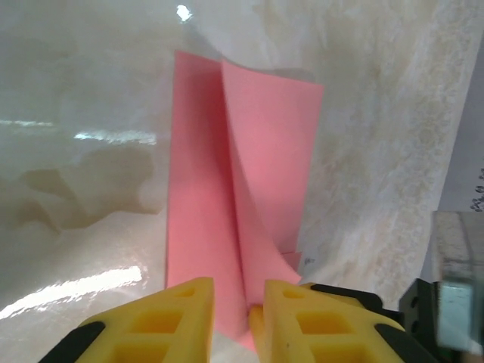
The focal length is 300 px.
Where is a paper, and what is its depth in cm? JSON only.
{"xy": [246, 124], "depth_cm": 14.1}
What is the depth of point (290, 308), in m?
0.071
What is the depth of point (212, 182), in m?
0.134
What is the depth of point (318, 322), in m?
0.073
